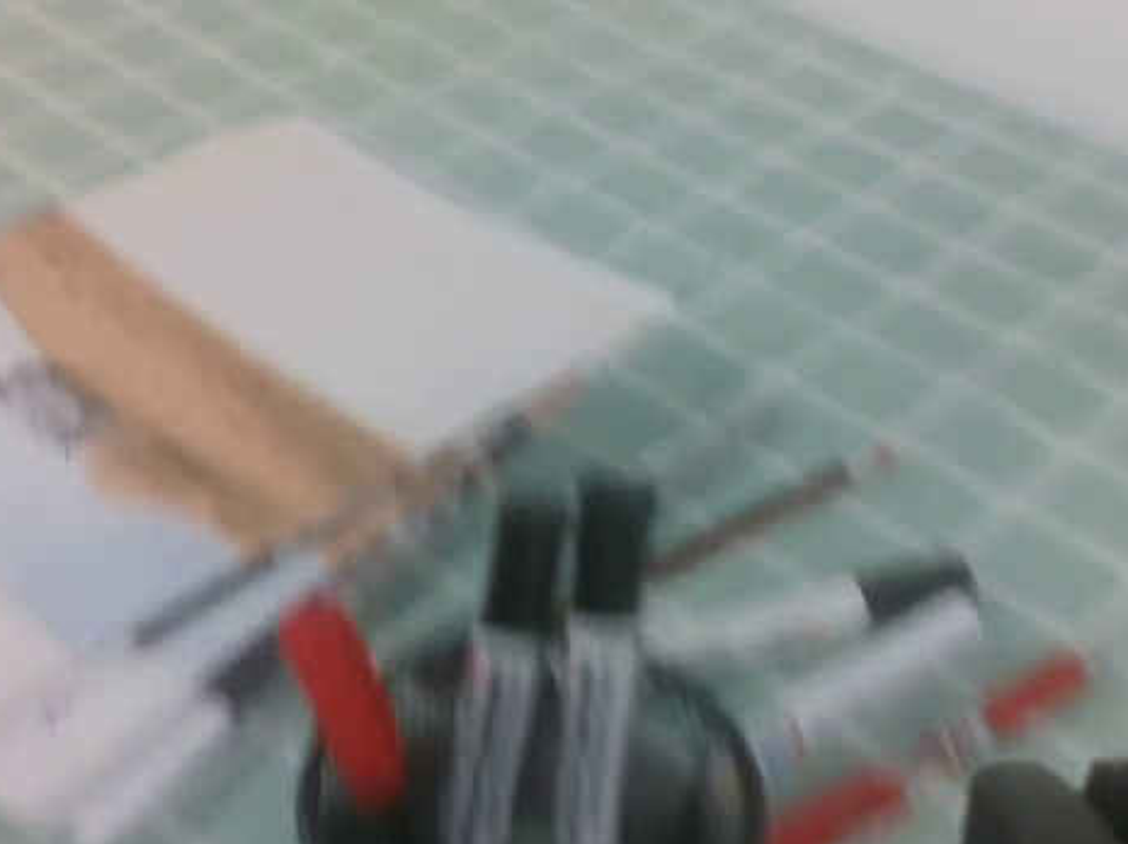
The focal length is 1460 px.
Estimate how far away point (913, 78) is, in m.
0.710
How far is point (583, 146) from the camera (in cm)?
66.0
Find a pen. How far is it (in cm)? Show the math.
Location: (617, 508)
Edges: (561, 722), (628, 727)
Size in pixels = sqrt((628 - 561)**2 + (727 - 722)**2) = 67 px
Physical size ~ 1.3 cm
Depth = focal length * physical size / size in pixels = 1460 * 1.3 / 67 = 28.3 cm
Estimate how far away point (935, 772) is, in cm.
41.5
